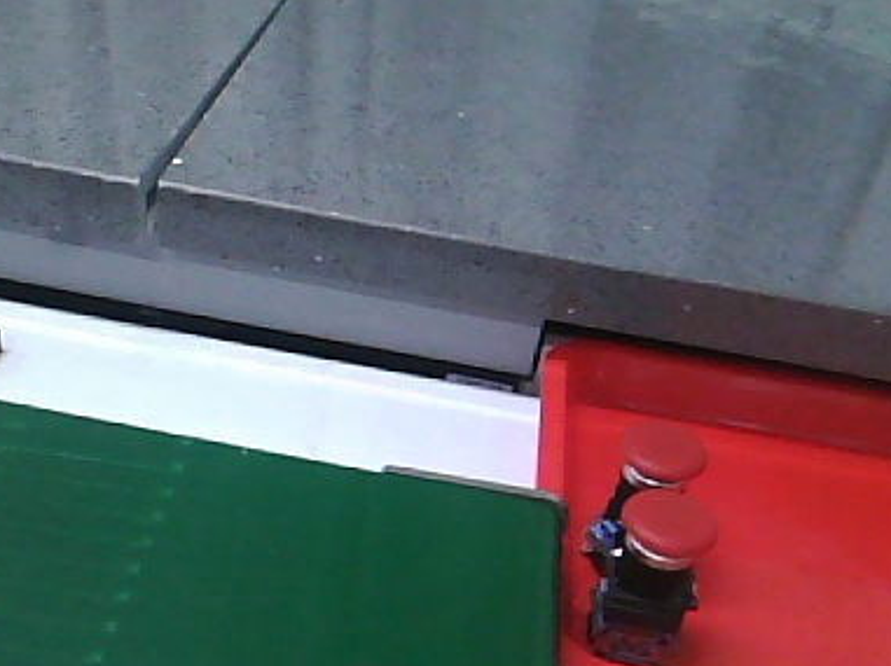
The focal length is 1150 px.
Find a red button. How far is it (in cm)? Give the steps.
Pixel: (667, 454)
Endpoints: (625, 452), (705, 452)
Size in the image = 705 - 625 = 80 px
True size: about 3.4 cm
Distance from the camera = focal length * true size / size in the image = 1150 * 3.4 / 80 = 48.9 cm
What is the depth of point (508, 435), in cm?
62.7
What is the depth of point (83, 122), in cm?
65.5
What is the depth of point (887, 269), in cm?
61.9
